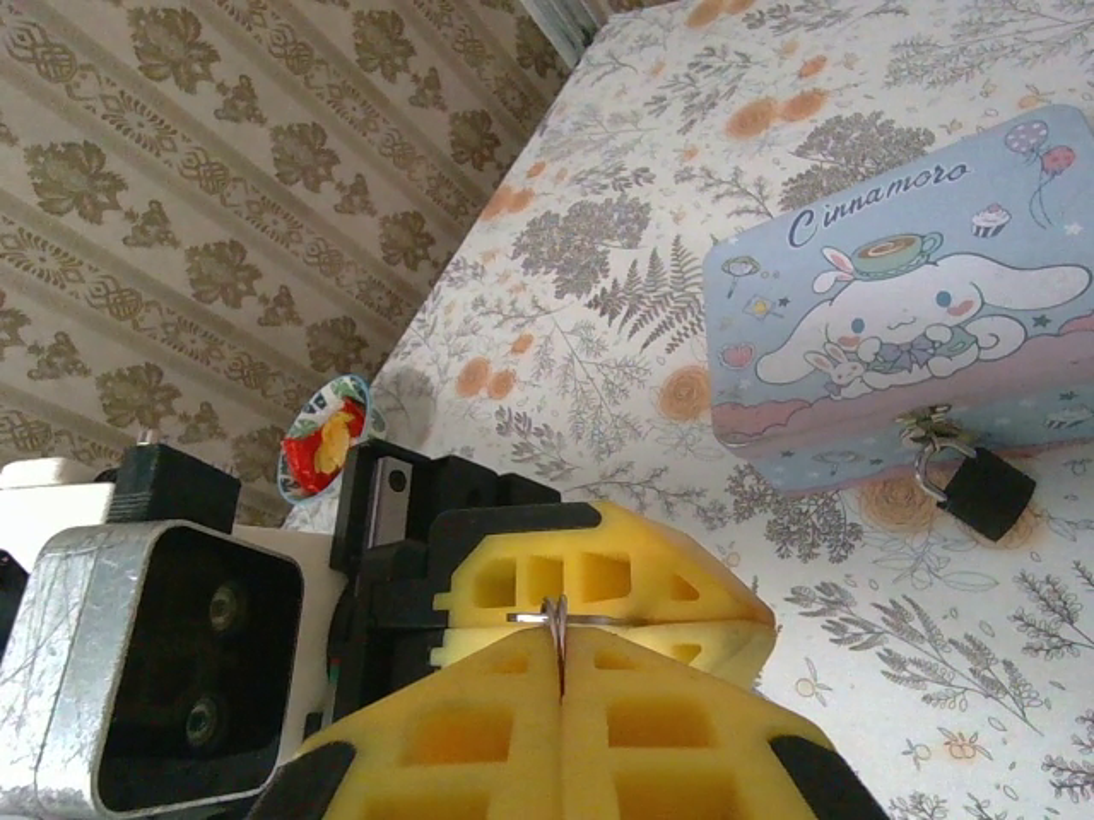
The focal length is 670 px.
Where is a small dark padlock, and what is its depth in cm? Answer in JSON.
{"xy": [988, 494], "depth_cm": 28.3}
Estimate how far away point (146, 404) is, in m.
0.635
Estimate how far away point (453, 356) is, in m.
0.617
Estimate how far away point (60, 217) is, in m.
0.556
